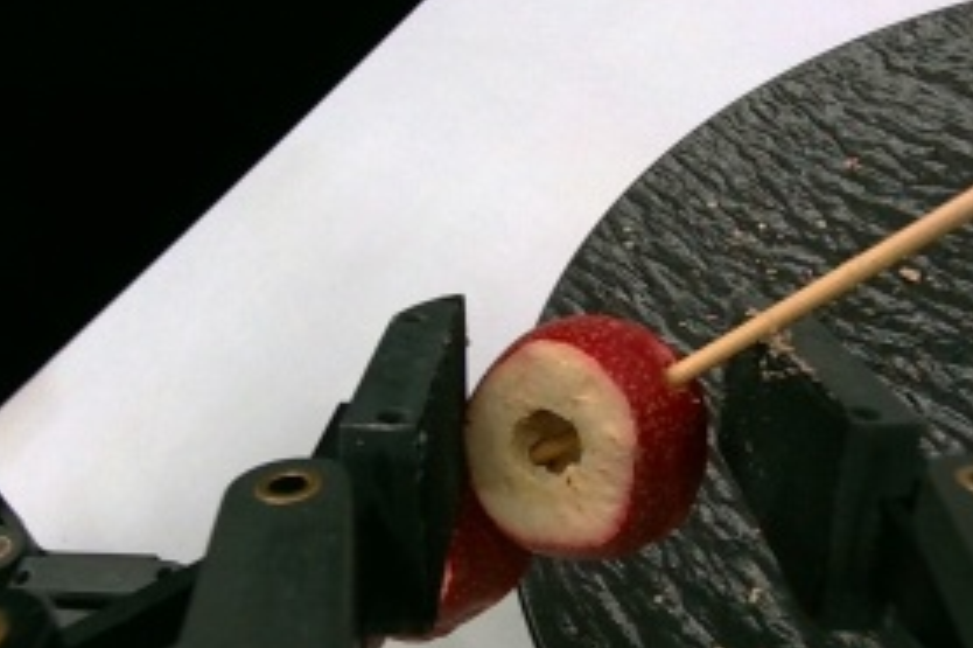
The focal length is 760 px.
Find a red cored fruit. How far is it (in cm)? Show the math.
Pixel: (586, 432)
Endpoints: (586, 316), (586, 555)
Span in the image = 555 - 316 = 239 px
Real span: about 2.7 cm
Depth = focal length * real span / span in the image = 760 * 2.7 / 239 = 8.6 cm
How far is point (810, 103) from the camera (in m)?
0.207
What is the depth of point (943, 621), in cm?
6.2
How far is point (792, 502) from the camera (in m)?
0.081
